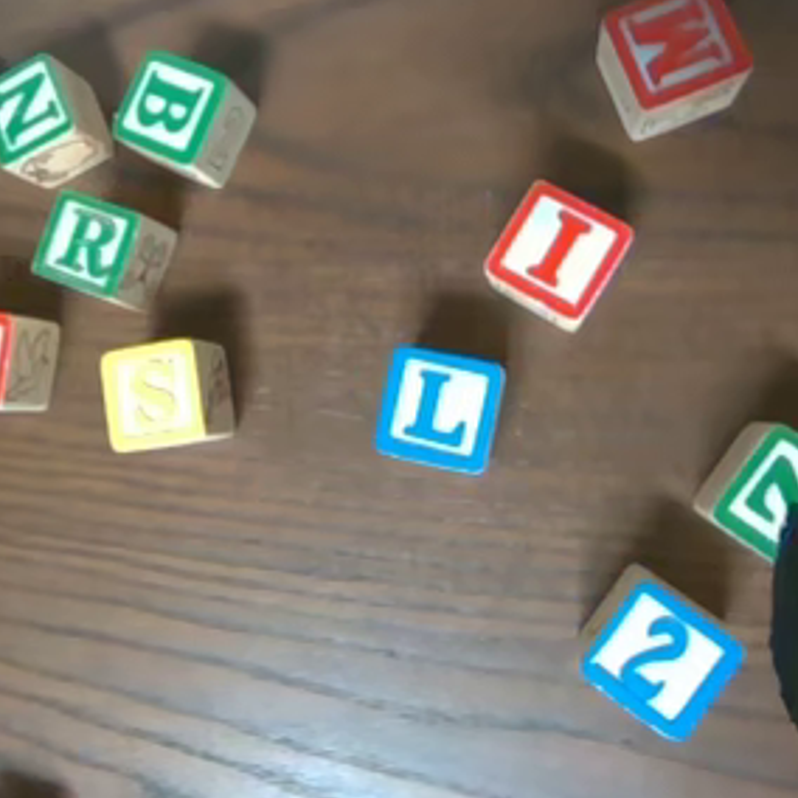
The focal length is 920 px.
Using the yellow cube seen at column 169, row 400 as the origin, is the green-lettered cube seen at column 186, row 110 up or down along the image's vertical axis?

up

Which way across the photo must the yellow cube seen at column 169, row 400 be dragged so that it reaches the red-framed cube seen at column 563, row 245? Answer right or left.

right

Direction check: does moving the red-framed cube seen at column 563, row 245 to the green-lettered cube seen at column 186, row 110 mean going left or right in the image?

left

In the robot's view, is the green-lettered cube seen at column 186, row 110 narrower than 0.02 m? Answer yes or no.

no

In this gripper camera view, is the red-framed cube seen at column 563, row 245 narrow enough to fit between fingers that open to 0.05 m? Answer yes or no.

yes

